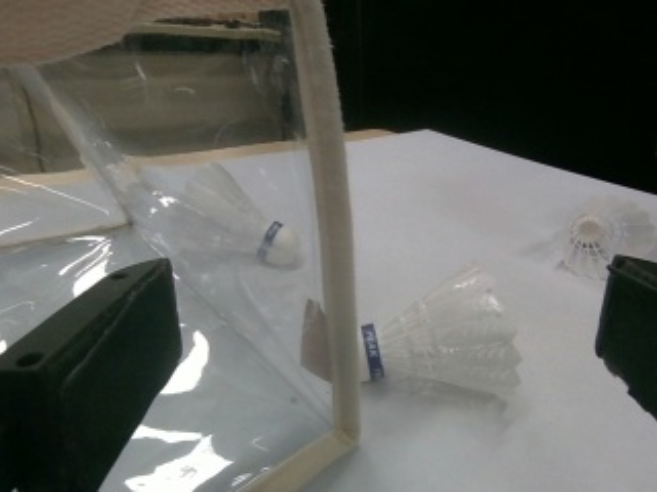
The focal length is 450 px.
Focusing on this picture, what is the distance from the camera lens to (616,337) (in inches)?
3.32

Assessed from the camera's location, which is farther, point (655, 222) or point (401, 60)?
point (401, 60)

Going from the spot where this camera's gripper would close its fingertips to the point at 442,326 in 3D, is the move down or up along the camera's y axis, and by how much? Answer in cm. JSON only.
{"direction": "down", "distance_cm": 2.8}

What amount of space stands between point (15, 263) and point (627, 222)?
425 mm

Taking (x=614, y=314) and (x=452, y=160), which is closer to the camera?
(x=614, y=314)

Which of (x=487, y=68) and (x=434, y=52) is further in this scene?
(x=434, y=52)

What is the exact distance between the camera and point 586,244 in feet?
1.185

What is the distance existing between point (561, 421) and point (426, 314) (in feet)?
0.268

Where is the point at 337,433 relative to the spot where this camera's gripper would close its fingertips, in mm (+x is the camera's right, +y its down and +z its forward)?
(-10, 67, 64)

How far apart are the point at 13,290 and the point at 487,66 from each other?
1.003 m

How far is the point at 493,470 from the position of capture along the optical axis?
0.177 meters

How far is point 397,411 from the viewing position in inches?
7.88

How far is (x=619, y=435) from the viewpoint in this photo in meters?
0.197

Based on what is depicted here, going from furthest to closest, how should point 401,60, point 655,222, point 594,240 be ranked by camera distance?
point 401,60
point 655,222
point 594,240

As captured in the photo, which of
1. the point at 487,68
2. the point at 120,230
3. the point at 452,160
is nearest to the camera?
the point at 120,230

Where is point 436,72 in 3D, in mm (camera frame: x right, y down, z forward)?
(276, -442, 1124)

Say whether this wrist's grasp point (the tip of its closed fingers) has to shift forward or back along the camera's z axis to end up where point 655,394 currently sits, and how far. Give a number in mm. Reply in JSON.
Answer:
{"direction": "back", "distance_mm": 38}

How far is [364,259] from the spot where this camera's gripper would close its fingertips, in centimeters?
21.2

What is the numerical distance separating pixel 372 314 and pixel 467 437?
93 mm

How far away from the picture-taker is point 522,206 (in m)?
0.451

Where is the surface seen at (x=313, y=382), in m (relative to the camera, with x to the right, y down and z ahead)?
(-0.007, 0.065, 0.212)

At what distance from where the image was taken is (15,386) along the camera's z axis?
5.3 centimetres

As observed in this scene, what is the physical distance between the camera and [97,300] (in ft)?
0.231

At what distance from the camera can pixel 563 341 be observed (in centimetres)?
25.6

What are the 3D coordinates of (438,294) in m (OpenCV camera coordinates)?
(0.051, 0.022, 0.203)

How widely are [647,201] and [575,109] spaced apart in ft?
1.358

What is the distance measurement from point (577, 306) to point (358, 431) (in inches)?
7.69
